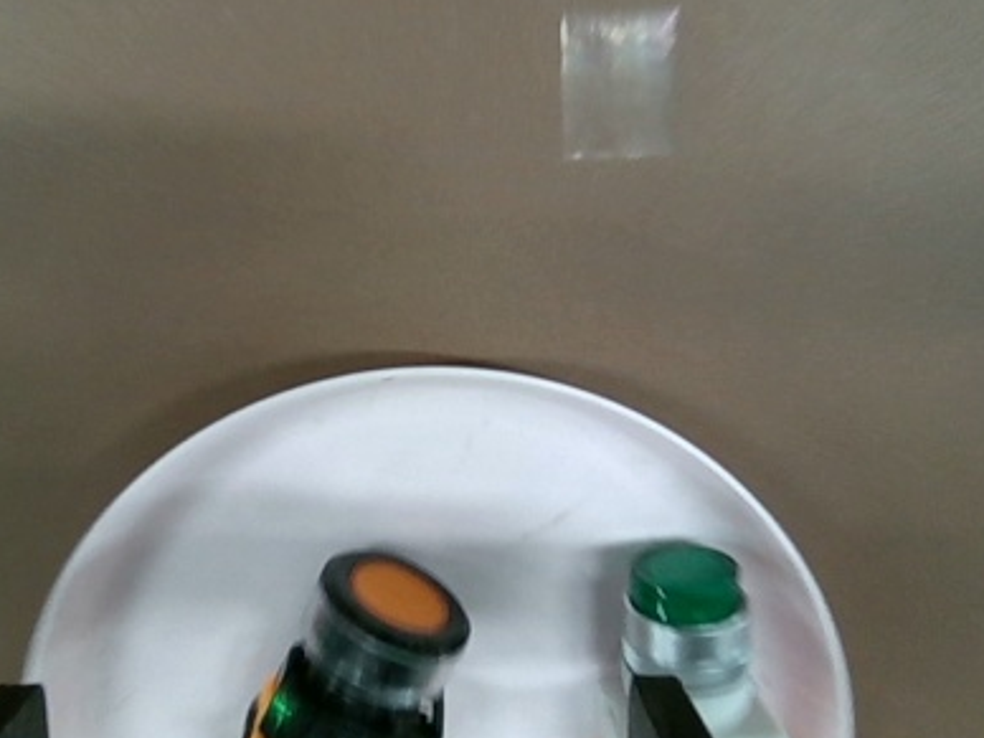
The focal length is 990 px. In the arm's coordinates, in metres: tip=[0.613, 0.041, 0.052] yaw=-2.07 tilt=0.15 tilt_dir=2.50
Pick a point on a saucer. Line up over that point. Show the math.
Saucer: pixel (424, 470)
Where the gripper would land: (358, 602)
Error right in the image: about 0.014 m
Error up in the image: about 0.019 m
Image right, in the arm's axes = (cos(yaw), sin(yaw)) = (cos(-2.07), sin(-2.07)) = (-0.479, -0.878)
Image up, in the arm's axes = (-sin(yaw), cos(yaw)) = (0.878, -0.479)
Move = error right * image right + error up * image up = 0.014 * (-0.479, -0.878) + 0.019 * (0.878, -0.479) = (0.010, -0.021) m
Target = tip + move = (0.613, 0.041) + (0.010, -0.021) = (0.623, 0.020) m
Length of the move = sqrt(0.010^2 + (-0.021)^2) = 0.023 m
Lined up before moving (within 0.02 m)? 0.023 >= 0.02, so no
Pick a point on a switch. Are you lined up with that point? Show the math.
Switch: pixel (361, 688)
Where the gripper would land: (358, 602)
Error right in the image: about 0.000 m
Error up in the image: about -0.017 m
Image right, in the arm's axes = (cos(yaw), sin(yaw)) = (cos(-2.07), sin(-2.07)) = (-0.479, -0.878)
Image up, in the arm's axes = (-sin(yaw), cos(yaw)) = (0.878, -0.479)
Move = error right * image right + error up * image up = 0.000 * (-0.479, -0.878) + (-0.017) * (0.878, -0.479) = (-0.015, 0.008) m
Target = tip + move = (0.613, 0.041) + (-0.015, 0.008) = (0.598, 0.049) m
Length of the move = sqrt((-0.015)^2 + 0.008^2) = 0.017 m
Lined up (within 0.02 m)? 0.017 < 0.02, so yes
